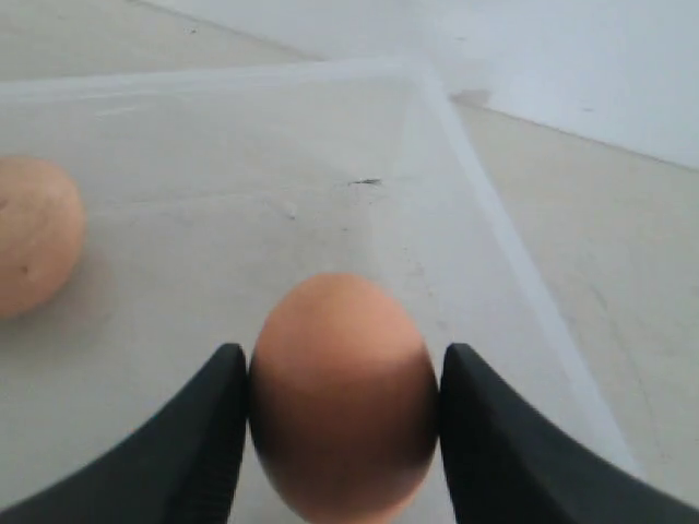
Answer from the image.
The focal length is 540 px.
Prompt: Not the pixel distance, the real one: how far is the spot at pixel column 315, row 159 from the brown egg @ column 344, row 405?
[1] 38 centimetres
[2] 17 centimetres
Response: 2

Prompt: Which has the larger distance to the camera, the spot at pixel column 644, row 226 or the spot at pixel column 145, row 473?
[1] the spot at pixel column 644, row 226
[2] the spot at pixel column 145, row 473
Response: 1

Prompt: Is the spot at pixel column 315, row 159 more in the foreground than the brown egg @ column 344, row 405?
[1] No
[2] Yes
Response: 1

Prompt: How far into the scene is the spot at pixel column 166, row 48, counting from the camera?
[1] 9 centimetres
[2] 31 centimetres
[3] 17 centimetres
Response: 2

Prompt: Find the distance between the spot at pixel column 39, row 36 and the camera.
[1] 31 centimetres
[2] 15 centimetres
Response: 1

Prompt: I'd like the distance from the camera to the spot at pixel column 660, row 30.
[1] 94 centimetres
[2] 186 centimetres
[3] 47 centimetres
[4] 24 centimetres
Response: 4

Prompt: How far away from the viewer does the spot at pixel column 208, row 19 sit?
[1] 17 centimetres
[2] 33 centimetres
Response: 2

